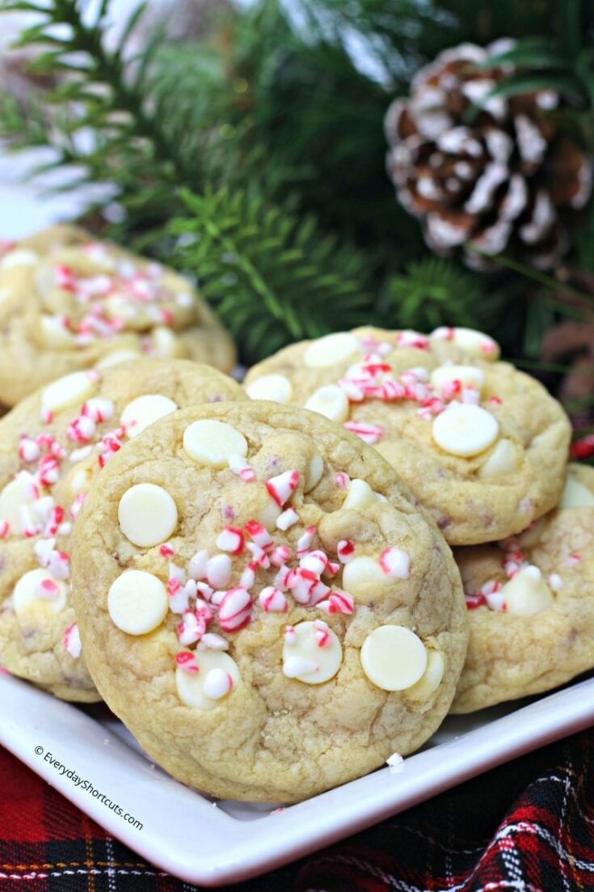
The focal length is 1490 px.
Prompt: is the cookie at 267,602 thinner than 4in across
Reply YES or NO.
Response: YES

Prompt: Camera-to-white chocolate chip at 470,342 range? In inches, please. No need to be exact.
Response: 12in

